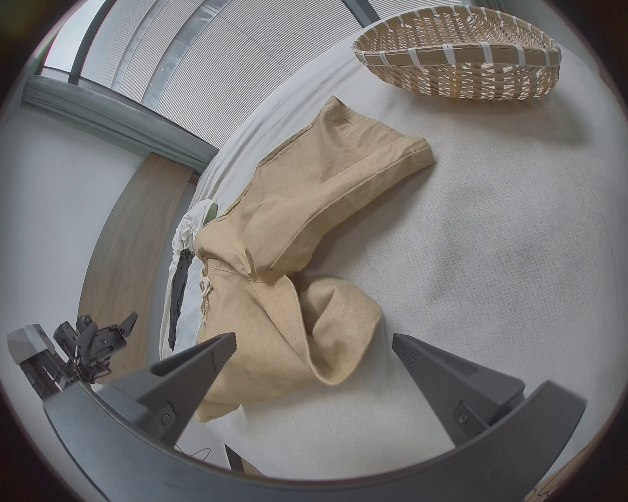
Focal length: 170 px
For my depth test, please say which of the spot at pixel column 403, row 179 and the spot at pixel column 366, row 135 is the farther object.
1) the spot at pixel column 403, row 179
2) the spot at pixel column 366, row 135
2
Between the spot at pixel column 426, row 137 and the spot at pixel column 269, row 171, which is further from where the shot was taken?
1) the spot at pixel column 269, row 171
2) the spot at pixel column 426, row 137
1
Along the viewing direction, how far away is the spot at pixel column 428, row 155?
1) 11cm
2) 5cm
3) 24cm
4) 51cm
1
